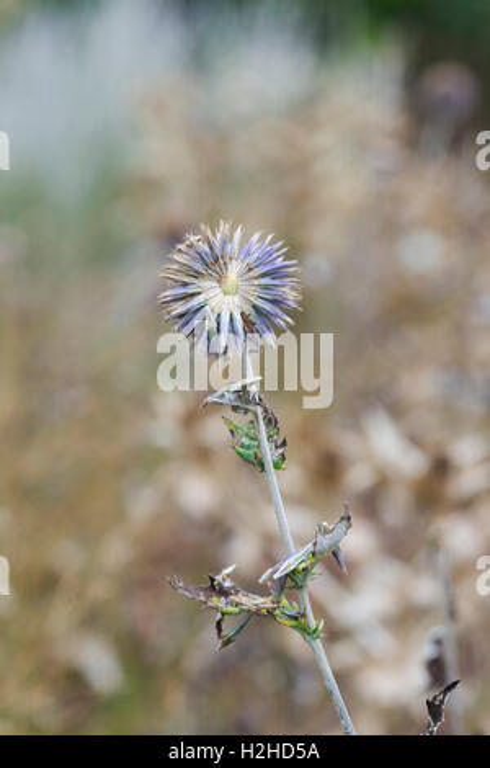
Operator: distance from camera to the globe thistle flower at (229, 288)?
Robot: about 40.8 cm
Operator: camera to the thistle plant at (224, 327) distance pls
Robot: about 40.1 cm
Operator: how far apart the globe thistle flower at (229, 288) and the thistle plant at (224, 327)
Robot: about 1.4 cm
